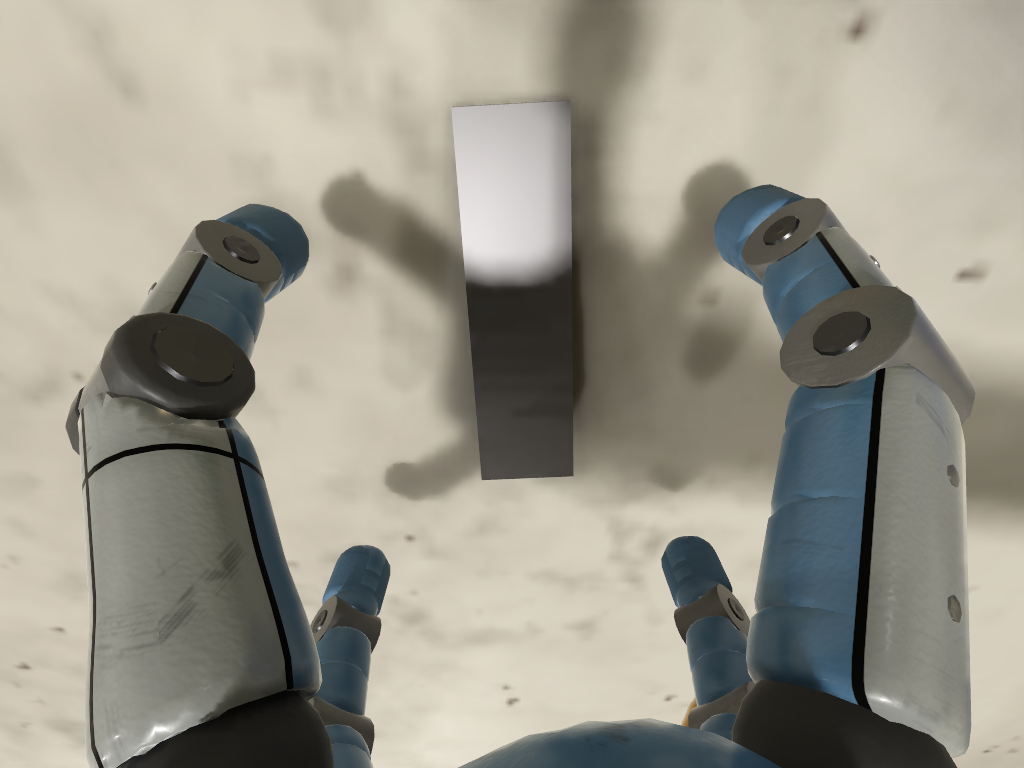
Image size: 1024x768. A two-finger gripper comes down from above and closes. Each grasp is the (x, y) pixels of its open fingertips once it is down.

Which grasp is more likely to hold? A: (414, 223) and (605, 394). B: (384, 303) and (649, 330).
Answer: B

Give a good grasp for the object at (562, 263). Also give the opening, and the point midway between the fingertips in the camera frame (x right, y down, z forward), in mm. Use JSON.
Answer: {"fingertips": [[431, 318], [607, 309]], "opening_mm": 50, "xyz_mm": [2, -20, 149]}

